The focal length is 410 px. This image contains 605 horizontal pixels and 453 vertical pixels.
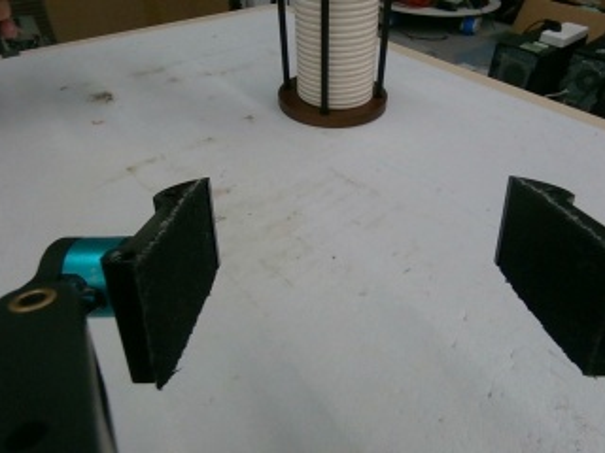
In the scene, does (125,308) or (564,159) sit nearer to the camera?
(125,308)

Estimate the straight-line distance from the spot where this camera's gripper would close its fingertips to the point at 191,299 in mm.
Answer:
45

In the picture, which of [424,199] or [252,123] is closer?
[424,199]

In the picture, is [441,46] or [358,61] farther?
[441,46]

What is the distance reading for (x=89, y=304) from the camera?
0.079 m

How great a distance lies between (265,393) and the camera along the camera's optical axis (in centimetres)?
18.7

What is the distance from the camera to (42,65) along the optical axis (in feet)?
1.598

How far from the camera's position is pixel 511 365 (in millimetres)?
193

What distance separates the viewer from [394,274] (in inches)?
9.40

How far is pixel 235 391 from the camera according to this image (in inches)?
7.42

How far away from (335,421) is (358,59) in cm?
28.8

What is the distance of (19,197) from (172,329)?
28.1 centimetres

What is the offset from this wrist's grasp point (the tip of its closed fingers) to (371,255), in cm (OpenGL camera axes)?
(2.7, -1.2, -13.9)

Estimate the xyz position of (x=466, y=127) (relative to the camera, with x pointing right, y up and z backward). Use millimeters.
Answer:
(150, 91, -369)

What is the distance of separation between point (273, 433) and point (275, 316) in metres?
0.060

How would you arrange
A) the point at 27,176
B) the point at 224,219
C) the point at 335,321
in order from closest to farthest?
the point at 335,321
the point at 224,219
the point at 27,176

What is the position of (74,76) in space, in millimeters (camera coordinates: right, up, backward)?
(-249, 165, -462)

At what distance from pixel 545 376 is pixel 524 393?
0.016m

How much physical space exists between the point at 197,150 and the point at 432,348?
0.792 ft

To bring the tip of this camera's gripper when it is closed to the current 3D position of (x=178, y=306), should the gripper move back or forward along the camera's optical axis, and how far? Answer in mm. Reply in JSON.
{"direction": "back", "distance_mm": 24}

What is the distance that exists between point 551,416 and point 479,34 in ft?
9.938

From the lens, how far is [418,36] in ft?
8.641

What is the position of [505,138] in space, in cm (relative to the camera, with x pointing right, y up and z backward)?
(18.0, 7.8, -35.3)

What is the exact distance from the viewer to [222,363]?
199mm

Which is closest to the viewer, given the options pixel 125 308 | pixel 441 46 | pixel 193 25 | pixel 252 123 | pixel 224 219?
pixel 125 308

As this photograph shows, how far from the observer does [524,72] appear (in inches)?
55.54

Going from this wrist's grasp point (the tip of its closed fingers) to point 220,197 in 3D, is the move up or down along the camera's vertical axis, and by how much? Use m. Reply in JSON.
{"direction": "up", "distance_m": 0.027}
